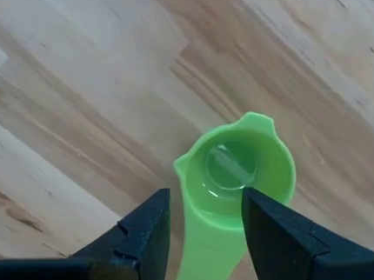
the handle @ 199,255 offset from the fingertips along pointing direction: 5.1 cm.
